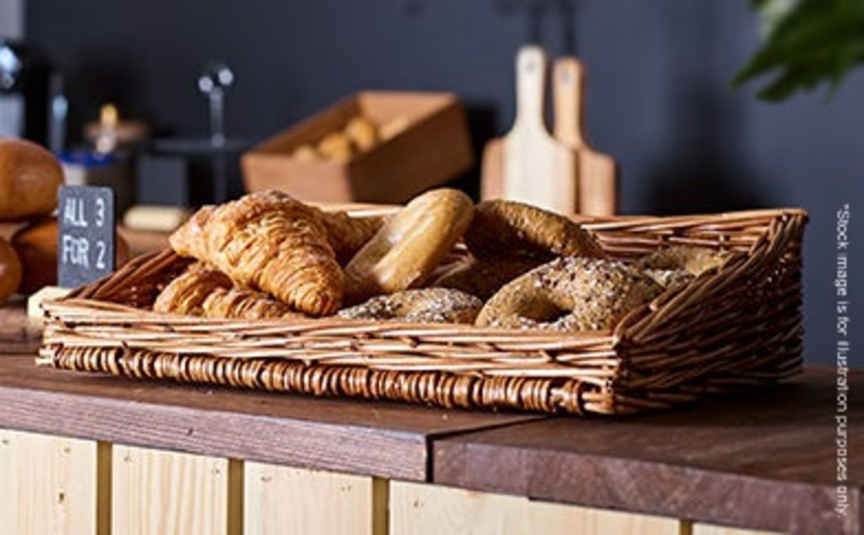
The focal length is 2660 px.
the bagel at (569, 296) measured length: 0.3 ft.
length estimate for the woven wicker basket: 1.4 ft.
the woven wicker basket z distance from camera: 4.7 ft.
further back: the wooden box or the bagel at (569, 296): The wooden box.
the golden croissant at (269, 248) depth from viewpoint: 5.1 ft.
